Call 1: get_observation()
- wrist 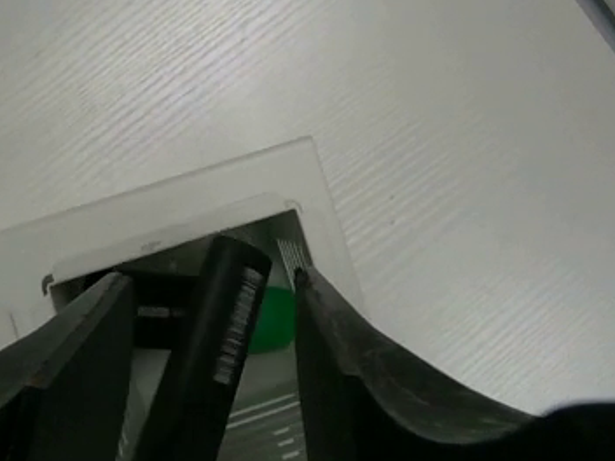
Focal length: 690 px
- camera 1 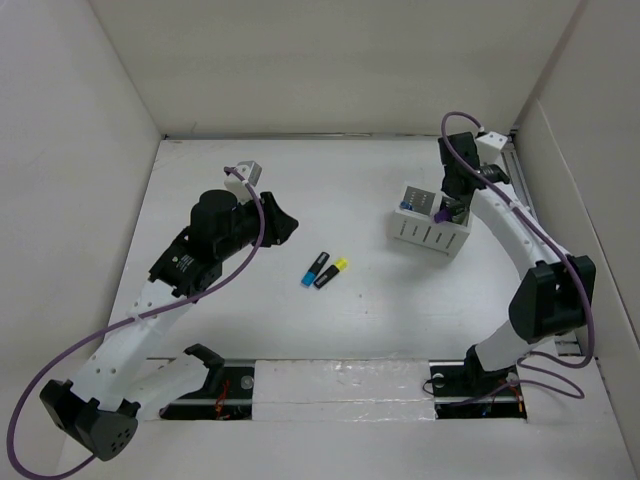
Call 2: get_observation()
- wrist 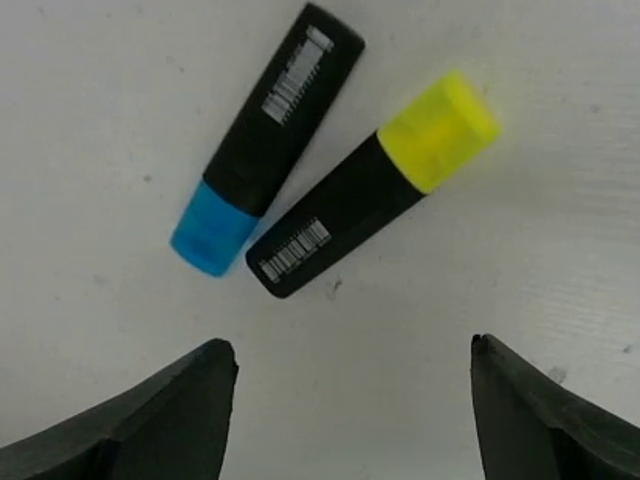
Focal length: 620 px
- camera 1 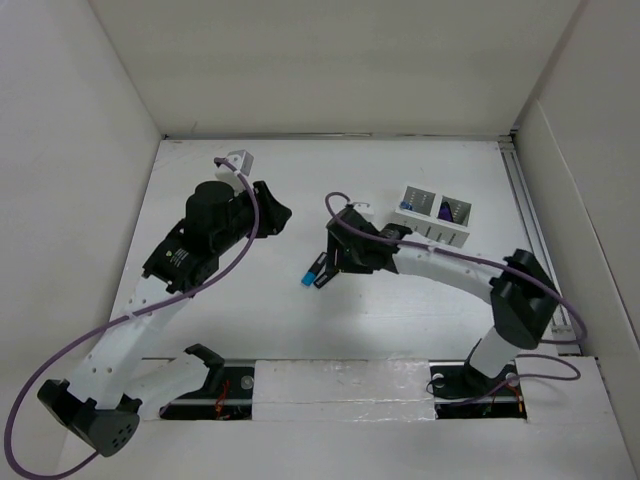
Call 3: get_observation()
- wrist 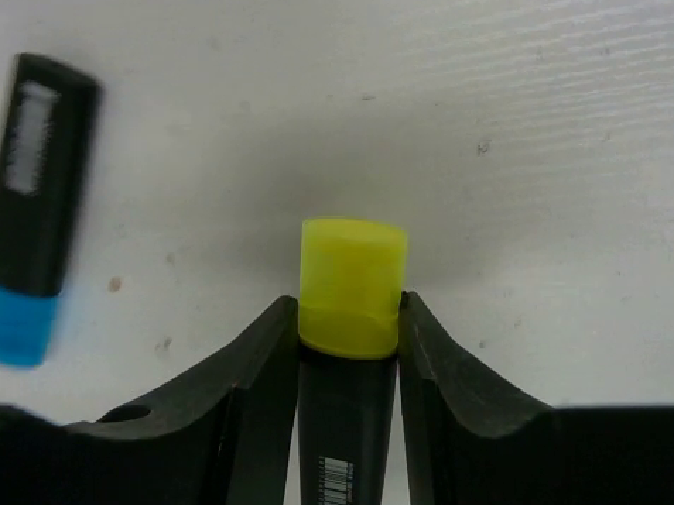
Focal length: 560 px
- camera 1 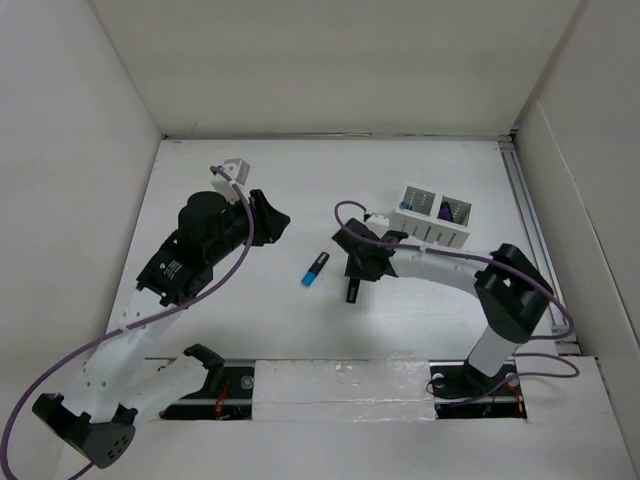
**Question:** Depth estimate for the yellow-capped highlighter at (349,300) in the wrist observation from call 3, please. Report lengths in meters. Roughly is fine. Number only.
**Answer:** 0.14

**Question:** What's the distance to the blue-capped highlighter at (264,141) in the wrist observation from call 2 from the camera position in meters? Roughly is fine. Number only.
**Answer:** 0.22

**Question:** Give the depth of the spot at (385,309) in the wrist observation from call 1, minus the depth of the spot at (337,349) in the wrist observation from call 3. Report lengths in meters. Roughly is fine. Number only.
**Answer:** 0.19

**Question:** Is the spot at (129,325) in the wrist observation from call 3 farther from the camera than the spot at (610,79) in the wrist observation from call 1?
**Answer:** no

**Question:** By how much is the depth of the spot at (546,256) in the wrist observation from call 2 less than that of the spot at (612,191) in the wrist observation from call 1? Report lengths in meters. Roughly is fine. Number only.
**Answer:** 0.15

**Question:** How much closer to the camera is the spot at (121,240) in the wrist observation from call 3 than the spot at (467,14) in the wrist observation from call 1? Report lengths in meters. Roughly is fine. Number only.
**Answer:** 0.15

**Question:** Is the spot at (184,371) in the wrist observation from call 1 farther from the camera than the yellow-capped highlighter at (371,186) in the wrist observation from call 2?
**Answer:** no

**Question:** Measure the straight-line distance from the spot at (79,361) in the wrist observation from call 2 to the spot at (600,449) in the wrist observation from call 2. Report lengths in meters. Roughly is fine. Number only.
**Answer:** 0.27

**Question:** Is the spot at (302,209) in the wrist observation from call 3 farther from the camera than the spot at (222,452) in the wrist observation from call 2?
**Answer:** yes

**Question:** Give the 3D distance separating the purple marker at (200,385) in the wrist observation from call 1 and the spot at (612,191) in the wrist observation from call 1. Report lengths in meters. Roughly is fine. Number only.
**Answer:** 0.25

